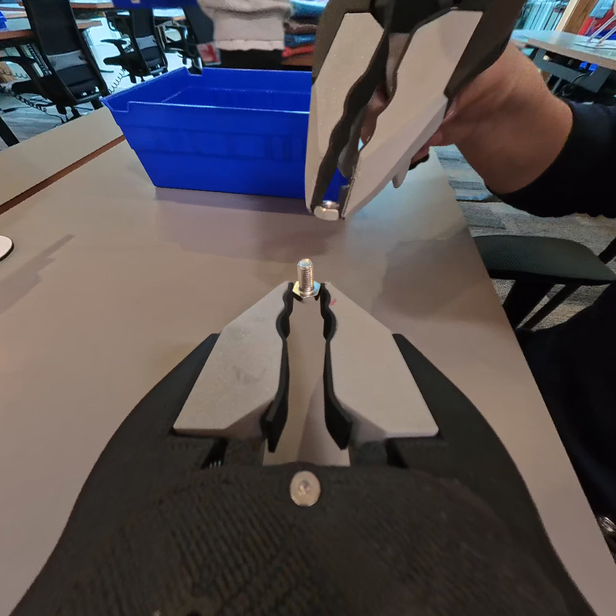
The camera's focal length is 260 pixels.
lens-to-nut at column 326, row 212 distance - 127 mm
additional distance the black chair at column 540, row 263 beyond the grey table at column 133, row 266 - 108 mm
distant one of the spot at column 471, row 390, the blue bin at column 216, row 133 - the blue bin at column 216, row 133
more distant: the silver bolt at column 304, row 277 or the spot at column 463, row 139 - the spot at column 463, row 139
nearer of the spot at column 604, row 323 and the spot at column 587, row 56 - the spot at column 604, row 323
measured depth of the spot at column 237, row 372 - 79 mm
